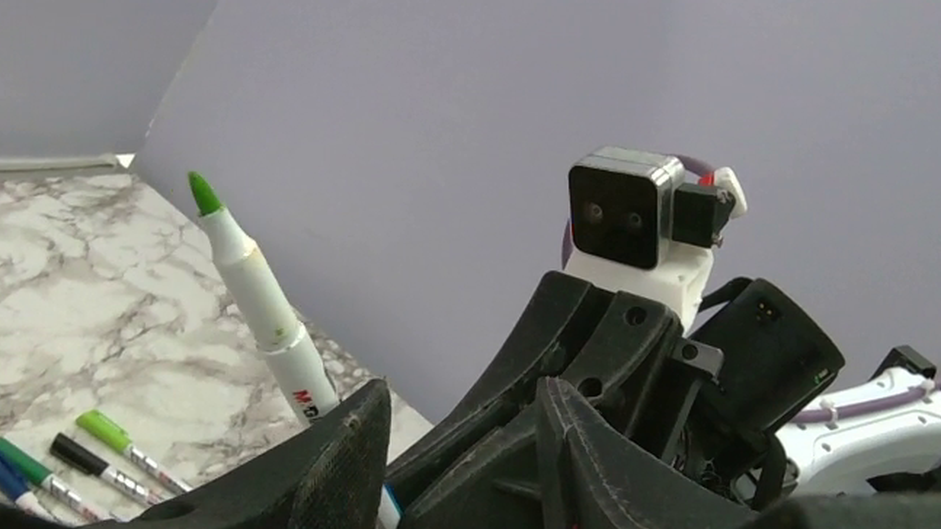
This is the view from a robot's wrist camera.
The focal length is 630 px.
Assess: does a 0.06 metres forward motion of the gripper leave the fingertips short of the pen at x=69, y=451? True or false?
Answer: True.
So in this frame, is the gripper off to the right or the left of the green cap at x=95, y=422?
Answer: right
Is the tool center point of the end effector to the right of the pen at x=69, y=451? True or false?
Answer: True.
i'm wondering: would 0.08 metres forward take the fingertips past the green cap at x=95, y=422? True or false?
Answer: False.
